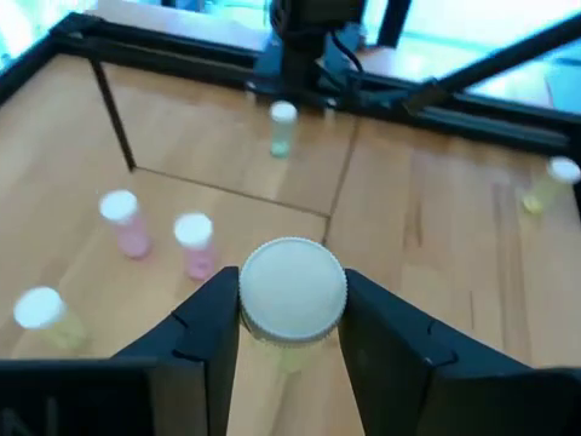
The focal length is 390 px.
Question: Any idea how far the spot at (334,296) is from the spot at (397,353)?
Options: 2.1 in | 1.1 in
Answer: 1.1 in

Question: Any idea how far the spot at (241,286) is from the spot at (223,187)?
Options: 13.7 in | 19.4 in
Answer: 13.7 in

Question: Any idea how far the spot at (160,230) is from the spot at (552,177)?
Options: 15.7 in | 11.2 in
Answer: 15.7 in

